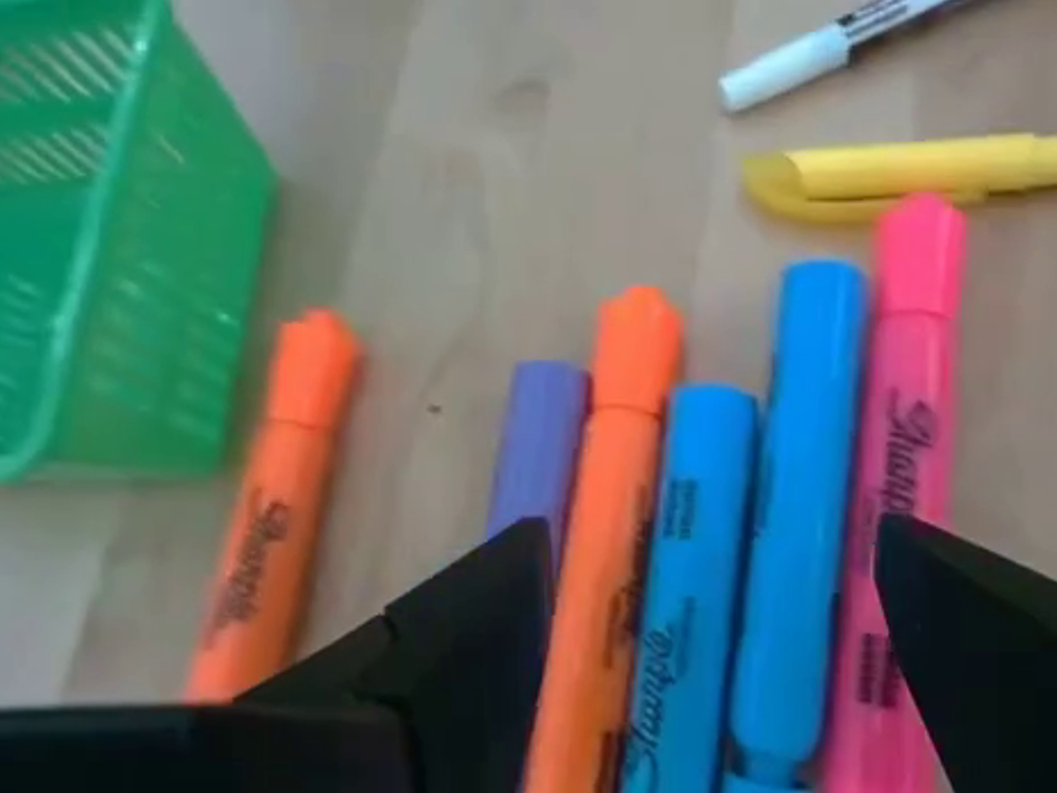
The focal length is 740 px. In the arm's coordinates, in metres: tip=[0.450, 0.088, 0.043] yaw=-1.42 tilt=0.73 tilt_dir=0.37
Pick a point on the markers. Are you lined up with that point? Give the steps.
Markers: at (796, 566)
Spot straight below the gripper: (725, 568)
Gap right in the picture ≈ 0.012 m
Gap up in the picture ≈ 0.000 m
Picture right, in the arm's axes = (cos(yaw), sin(yaw)) = (cos(-1.42), sin(-1.42)) = (0.150, -0.989)
Picture up, in the arm's axes = (-sin(yaw), cos(yaw)) = (0.989, 0.150)
Move = gap right · picture right + gap up · picture up = 0.012 · (0.150, -0.989) + 0.000 · (0.989, 0.150) = (0.002, -0.012) m
New position = tip + move = (0.450, 0.088) + (0.002, -0.012) = (0.452, 0.076) m
Length of the move = √(0.002² + (-0.012)²) = 0.012 m
Lined up (within 0.02 m)? 0.012 < 0.02, so yes
